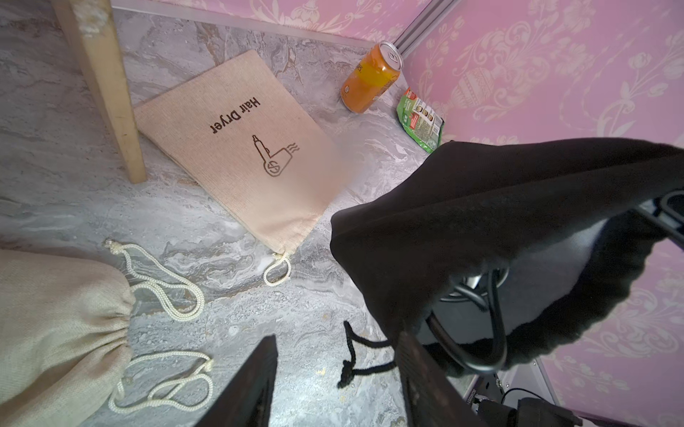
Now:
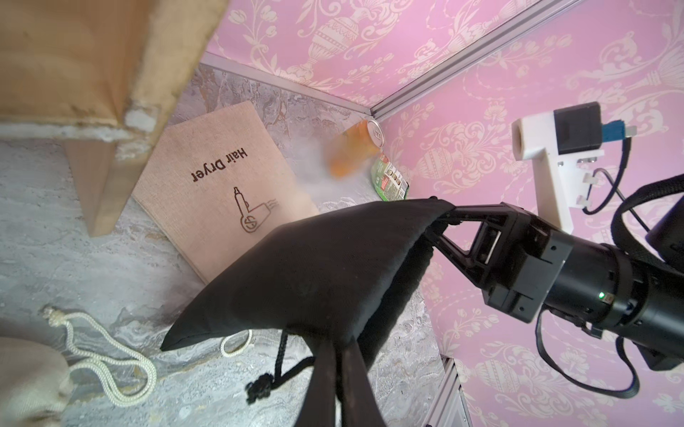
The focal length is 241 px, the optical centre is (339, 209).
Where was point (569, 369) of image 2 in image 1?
[671, 299]
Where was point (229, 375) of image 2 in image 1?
[270, 303]
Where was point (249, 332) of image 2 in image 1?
[286, 267]
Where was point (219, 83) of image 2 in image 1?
[224, 37]
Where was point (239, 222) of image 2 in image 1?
[263, 168]
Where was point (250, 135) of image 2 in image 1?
[259, 83]
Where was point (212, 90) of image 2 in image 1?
[218, 45]
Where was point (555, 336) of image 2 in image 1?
[650, 262]
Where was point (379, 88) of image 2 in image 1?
[396, 17]
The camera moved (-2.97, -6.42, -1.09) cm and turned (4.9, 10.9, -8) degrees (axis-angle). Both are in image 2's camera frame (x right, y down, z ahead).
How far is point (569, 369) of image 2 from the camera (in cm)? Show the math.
In image 1: (671, 299)
Lens distortion: small, but non-square pixels can throw off triangulation
Estimated depth ~ 54.2 cm
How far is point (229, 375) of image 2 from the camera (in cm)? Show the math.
In image 1: (270, 303)
Lens distortion: small, but non-square pixels can throw off triangulation
Estimated depth ~ 28.1 cm
